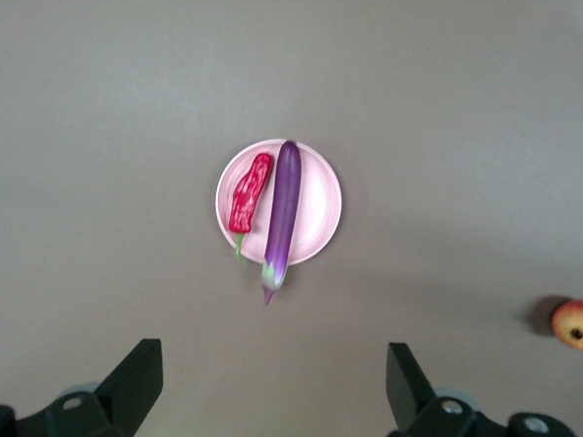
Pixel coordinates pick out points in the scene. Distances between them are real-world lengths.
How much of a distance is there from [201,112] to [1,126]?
1.112ft

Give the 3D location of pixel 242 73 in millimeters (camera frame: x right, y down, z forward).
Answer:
(-77, -228, 601)

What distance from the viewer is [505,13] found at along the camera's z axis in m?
0.562

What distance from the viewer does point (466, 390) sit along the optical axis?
64.9 cm

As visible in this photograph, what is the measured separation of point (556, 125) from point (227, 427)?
753 mm

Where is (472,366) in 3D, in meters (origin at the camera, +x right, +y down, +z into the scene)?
(0.309, 0.253, 0.642)

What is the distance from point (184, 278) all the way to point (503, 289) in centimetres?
53.4

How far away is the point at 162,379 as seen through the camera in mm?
152

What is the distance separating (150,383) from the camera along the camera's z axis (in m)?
0.141

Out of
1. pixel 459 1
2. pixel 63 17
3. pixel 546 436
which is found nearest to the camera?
pixel 546 436

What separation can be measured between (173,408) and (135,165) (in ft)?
1.447

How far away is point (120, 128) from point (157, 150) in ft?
0.226

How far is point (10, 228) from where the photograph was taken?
0.665 meters

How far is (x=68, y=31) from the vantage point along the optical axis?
2.001ft

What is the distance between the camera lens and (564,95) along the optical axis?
0.572m

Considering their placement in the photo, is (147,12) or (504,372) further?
(504,372)

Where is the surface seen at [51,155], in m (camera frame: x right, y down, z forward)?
(-0.400, -0.105, 0.641)

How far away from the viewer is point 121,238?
0.654 m

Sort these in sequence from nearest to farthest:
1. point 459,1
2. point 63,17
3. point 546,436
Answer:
point 546,436
point 459,1
point 63,17

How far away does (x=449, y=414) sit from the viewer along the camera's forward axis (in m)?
0.100

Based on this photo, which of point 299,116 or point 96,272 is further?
point 96,272

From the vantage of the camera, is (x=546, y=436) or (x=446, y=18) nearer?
(x=546, y=436)

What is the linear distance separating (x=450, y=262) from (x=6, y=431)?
0.620 meters
